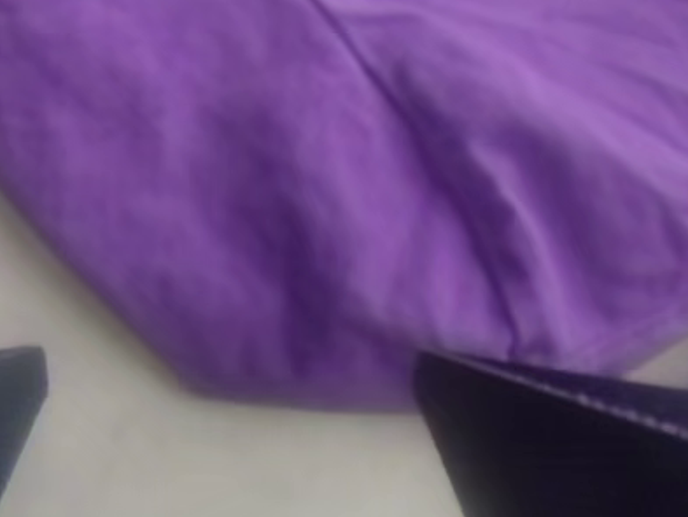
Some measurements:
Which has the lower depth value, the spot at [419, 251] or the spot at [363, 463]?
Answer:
spot at [419, 251]
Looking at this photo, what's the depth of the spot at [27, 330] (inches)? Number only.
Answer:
5.6
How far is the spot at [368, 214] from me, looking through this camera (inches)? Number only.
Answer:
5.2
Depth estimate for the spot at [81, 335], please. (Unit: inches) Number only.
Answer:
5.7
